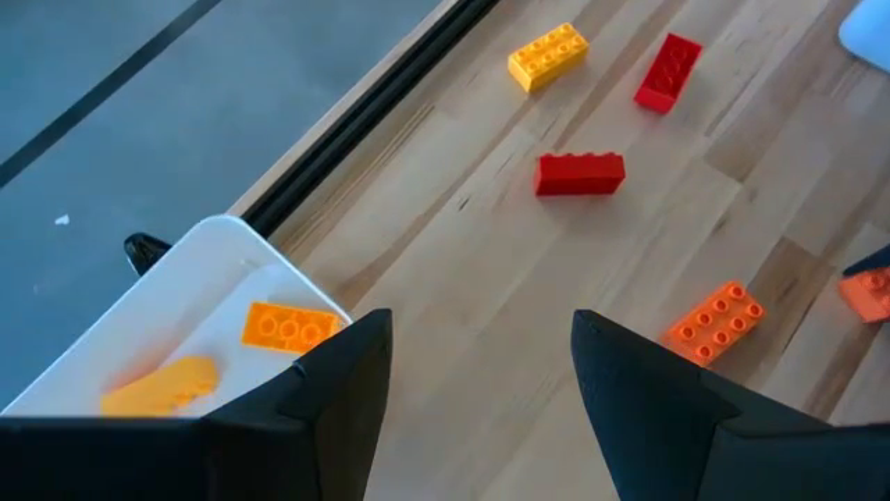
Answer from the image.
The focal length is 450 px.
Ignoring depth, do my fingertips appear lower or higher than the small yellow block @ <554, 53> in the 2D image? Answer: lower
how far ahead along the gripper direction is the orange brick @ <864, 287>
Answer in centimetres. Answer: 19.0 centimetres
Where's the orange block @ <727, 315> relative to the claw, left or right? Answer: right
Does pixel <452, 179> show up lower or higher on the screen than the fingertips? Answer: higher
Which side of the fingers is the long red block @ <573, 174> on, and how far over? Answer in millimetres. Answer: right by 83 millimetres
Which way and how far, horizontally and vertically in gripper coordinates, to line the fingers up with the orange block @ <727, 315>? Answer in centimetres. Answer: right by 18.5 centimetres and down by 9.1 centimetres
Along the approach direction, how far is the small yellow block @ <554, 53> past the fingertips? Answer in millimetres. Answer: 325 millimetres
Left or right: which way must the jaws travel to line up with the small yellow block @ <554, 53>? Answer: right
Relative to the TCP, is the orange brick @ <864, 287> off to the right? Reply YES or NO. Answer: YES
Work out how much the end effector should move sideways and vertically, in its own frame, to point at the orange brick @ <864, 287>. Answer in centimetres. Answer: right by 28.1 centimetres and down by 7.3 centimetres
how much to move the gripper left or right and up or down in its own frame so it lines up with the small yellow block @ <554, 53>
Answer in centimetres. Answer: right by 8.0 centimetres and up by 8.6 centimetres
